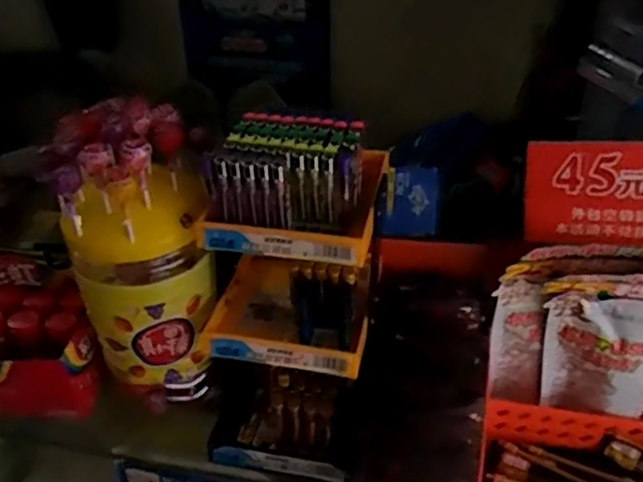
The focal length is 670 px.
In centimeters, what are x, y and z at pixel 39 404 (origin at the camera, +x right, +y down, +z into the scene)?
(-31.2, 18.1, 73.7)

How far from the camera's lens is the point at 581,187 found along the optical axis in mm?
647

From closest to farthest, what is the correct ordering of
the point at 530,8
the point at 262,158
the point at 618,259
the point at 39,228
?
the point at 262,158, the point at 618,259, the point at 39,228, the point at 530,8

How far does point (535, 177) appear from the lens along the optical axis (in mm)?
662

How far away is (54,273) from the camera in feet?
2.596

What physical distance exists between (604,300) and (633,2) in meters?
0.308

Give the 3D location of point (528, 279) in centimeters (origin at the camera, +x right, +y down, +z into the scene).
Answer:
(20.4, 3.8, 66.4)

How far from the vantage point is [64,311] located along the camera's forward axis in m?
0.747

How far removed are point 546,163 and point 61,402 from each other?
1.866 feet

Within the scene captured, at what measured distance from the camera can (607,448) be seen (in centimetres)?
70.5

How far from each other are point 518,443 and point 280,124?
16.88 inches

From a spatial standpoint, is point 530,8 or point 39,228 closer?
point 39,228

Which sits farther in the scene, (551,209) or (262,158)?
(551,209)

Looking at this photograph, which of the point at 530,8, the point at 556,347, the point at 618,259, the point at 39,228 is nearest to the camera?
the point at 618,259

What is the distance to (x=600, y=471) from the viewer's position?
2.341ft

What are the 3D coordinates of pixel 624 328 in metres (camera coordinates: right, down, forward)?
(0.289, 0.083, 0.644)

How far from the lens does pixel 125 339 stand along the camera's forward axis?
667 millimetres

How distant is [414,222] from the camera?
714 millimetres

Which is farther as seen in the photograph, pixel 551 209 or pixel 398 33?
pixel 398 33

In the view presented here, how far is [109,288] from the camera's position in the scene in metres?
0.655

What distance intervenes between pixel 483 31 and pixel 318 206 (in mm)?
1240

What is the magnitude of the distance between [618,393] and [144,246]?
0.492 metres

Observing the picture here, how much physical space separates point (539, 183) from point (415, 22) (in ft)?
3.722
